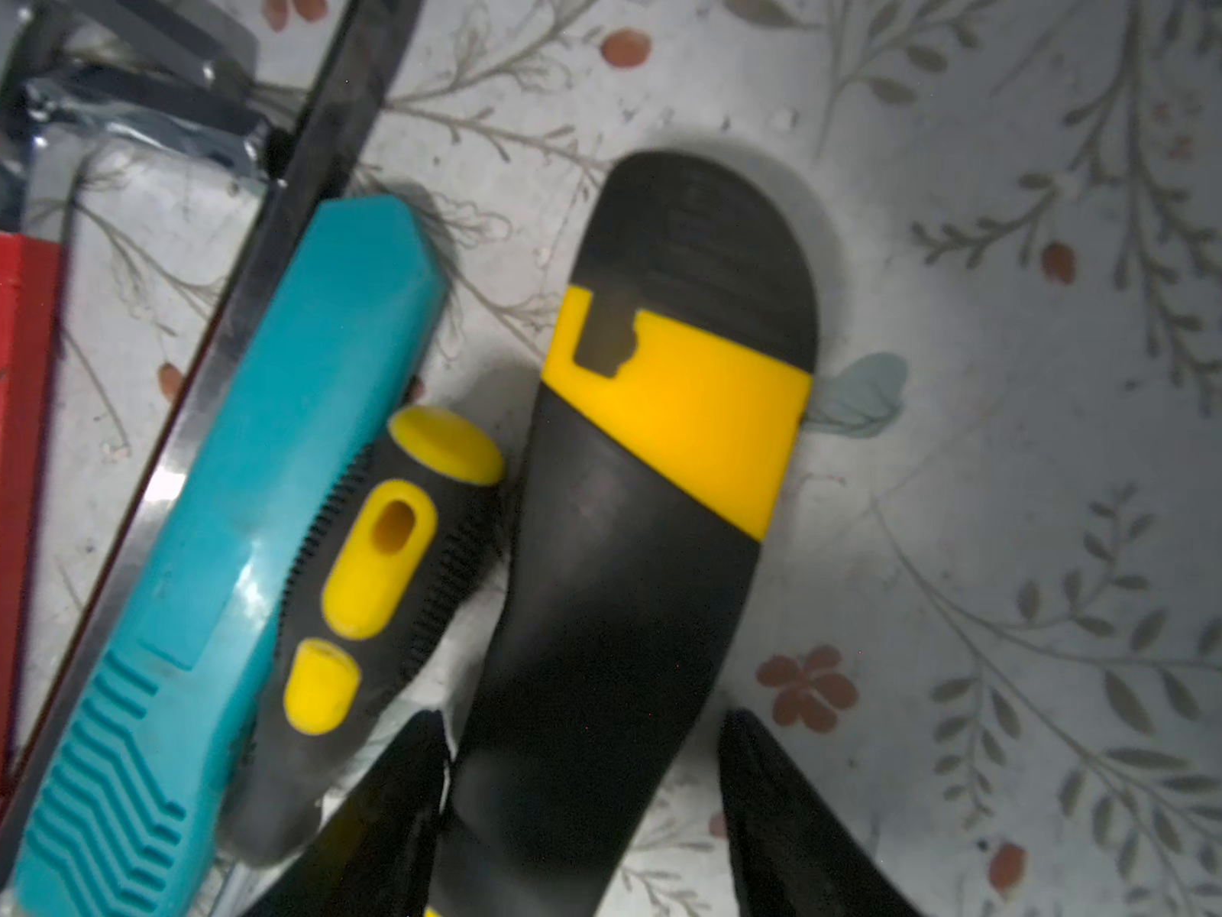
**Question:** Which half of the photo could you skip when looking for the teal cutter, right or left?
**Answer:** right

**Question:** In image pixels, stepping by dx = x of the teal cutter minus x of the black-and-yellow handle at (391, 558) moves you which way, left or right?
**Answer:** left

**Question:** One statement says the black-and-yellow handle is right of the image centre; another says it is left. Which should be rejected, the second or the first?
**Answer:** the first

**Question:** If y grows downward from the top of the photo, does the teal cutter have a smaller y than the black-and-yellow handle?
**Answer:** no

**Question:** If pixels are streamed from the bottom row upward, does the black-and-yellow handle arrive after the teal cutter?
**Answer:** yes

